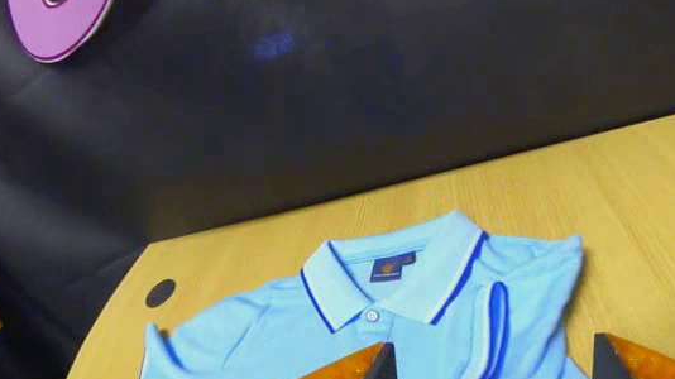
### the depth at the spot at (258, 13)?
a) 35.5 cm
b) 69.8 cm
a) 35.5 cm

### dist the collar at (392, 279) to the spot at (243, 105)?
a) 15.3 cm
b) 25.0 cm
b) 25.0 cm

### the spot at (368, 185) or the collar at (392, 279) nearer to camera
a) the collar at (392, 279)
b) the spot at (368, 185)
a) the collar at (392, 279)

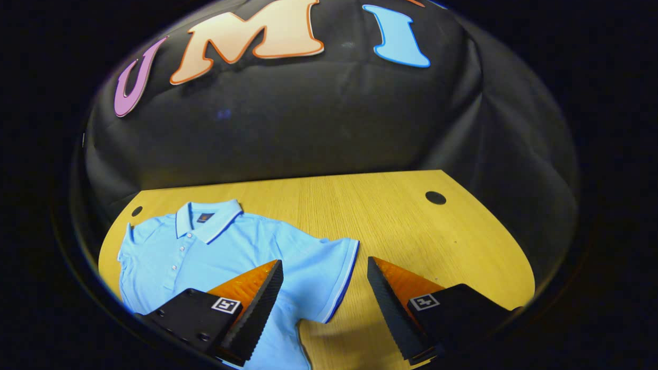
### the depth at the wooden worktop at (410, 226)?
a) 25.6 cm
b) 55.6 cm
a) 25.6 cm

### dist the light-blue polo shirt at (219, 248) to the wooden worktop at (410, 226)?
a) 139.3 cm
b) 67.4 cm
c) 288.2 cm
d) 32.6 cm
d) 32.6 cm

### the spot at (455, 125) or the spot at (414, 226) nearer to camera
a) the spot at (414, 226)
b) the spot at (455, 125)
a) the spot at (414, 226)

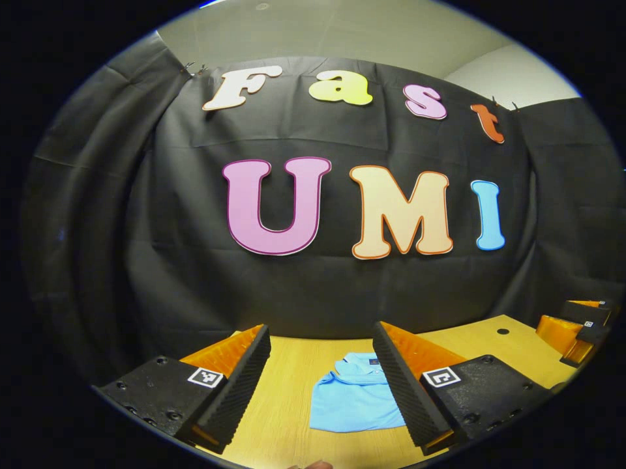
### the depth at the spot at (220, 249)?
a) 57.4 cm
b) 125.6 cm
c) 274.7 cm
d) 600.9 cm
a) 57.4 cm

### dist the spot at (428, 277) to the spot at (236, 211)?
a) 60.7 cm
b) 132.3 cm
a) 60.7 cm

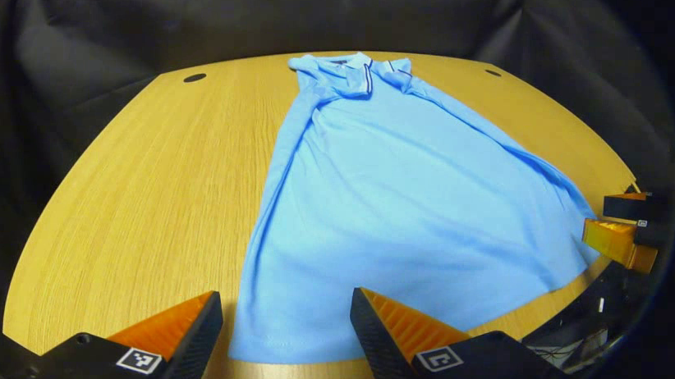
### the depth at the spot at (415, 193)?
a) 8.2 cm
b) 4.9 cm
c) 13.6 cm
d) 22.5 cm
d) 22.5 cm

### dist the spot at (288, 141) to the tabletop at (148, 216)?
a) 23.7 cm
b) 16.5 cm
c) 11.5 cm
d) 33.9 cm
b) 16.5 cm

